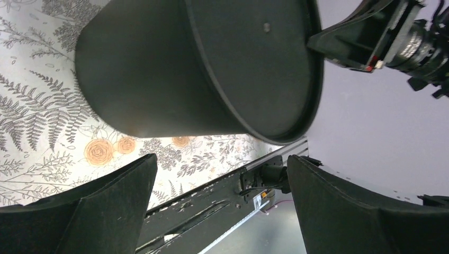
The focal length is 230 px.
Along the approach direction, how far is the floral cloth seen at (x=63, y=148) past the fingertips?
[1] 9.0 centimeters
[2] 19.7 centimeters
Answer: [1]
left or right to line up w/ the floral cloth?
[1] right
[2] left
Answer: [2]
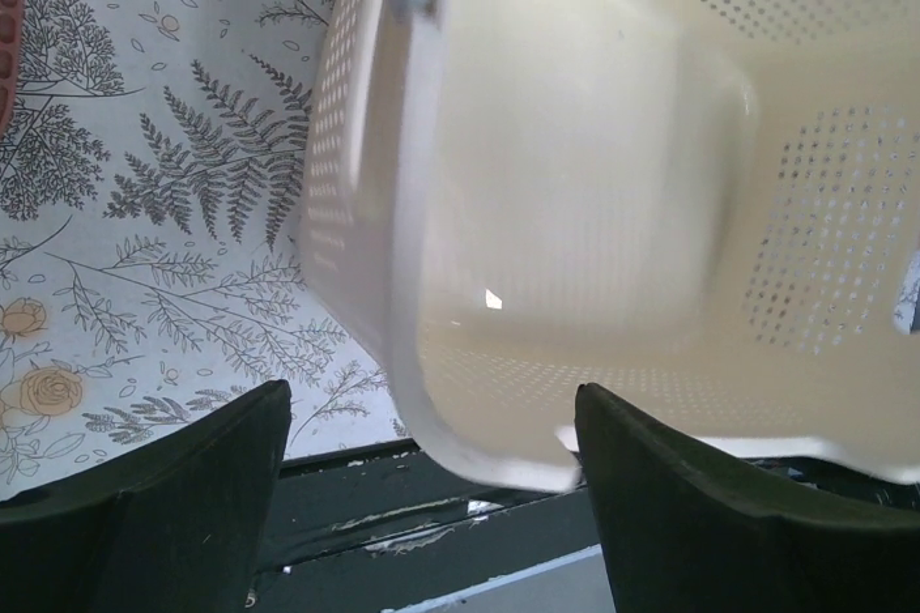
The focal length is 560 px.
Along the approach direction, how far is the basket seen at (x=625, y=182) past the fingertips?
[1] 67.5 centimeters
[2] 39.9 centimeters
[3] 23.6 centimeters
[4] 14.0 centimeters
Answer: [3]
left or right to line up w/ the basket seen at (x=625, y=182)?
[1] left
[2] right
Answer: [2]
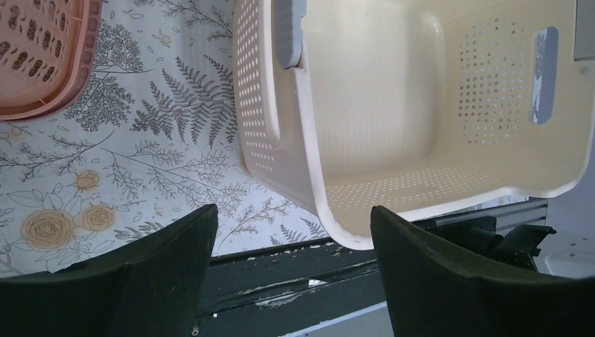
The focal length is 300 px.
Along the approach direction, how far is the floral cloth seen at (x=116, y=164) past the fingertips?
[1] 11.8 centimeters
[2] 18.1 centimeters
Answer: [1]
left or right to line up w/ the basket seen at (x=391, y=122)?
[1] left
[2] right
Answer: [2]
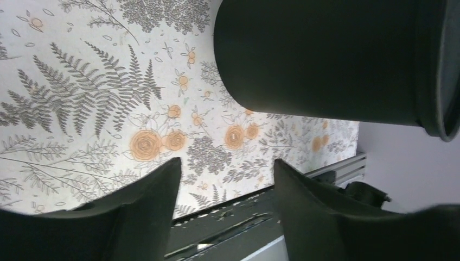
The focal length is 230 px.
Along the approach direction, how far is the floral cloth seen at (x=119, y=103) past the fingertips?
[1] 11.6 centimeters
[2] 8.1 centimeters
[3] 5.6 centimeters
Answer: [1]
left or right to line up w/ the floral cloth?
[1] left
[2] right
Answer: [1]
